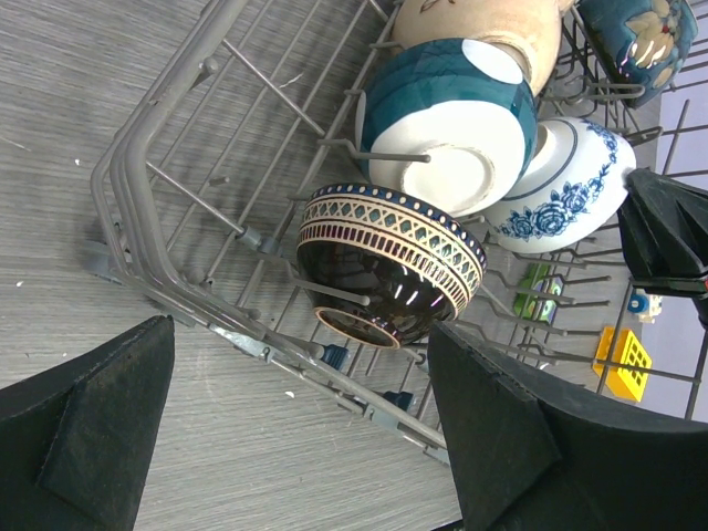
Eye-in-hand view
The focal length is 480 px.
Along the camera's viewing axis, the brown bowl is 24 centimeters out.
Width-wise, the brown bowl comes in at 10 centimeters.
